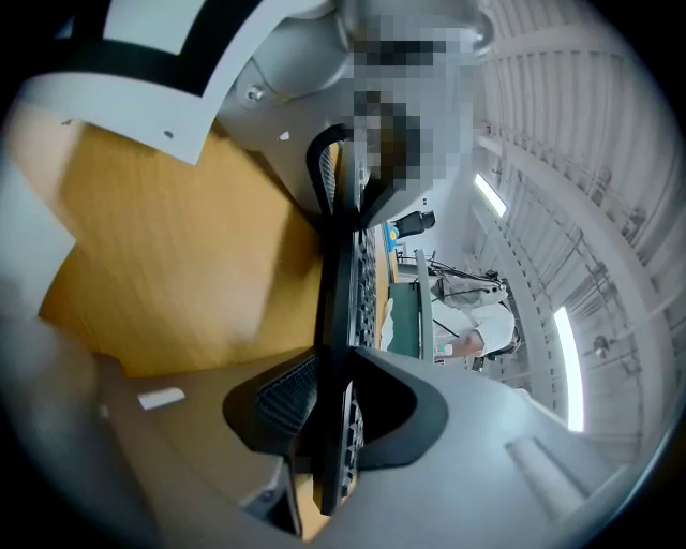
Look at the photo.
Prompt: 10 cm: is the point at x=225, y=250 farther than that from the camera? Yes or no?
Response: No

Prompt: Range to the point at x=256, y=358 (centimetres)?
Response: Its depth is about 7.6 cm.

Prompt: How far into the scene is the point at x=339, y=282, counting from the camera (centimetres)?
Response: 11.9 cm, roughly.

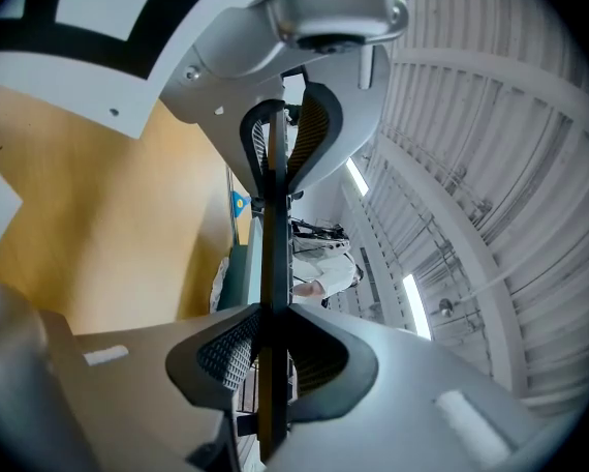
Prompt: 60 cm: is the point at x=200, y=287 farther than that from the camera? Yes or no?
Response: No

Prompt: Range to the point at x=168, y=293 (centimetres)?
Response: Its depth is about 22.3 cm.

Prompt: How far into the scene is the point at x=410, y=329, counting from the camera (centimetres)?
Response: 283.3 cm, roughly.

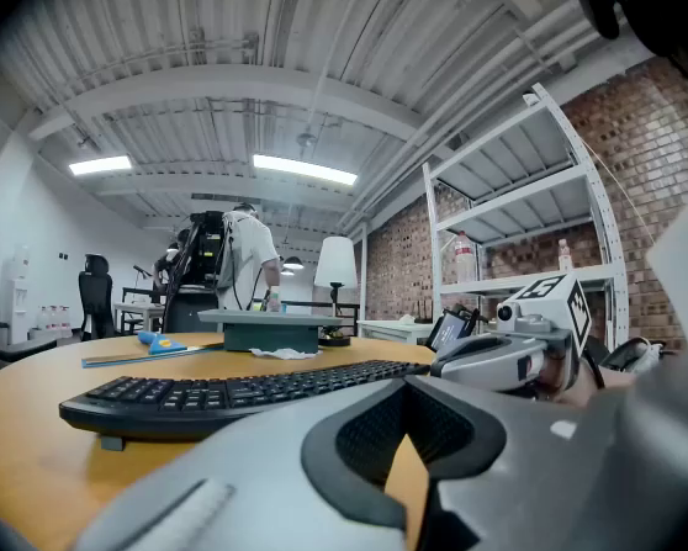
Prompt: 100 cm: is the point at x=349, y=255 farther than that from the camera? Yes or no?
Response: No

Prompt: Range to the point at x=423, y=392 (centimetres)?
Response: Its depth is about 8.5 cm.

Prompt: How far into the scene is the point at x=476, y=402, counting from the camera (centimetres)?
Response: 6.3 cm, roughly.

